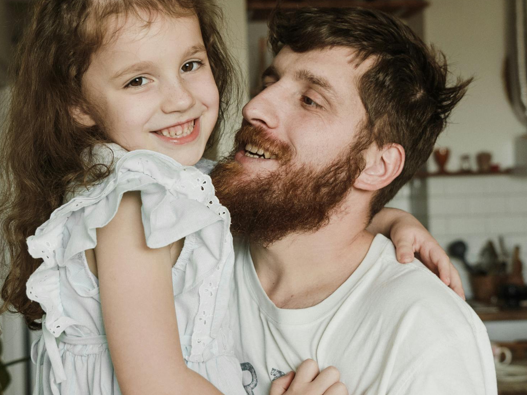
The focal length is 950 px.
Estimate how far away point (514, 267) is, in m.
5.18
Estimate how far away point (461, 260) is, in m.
5.24
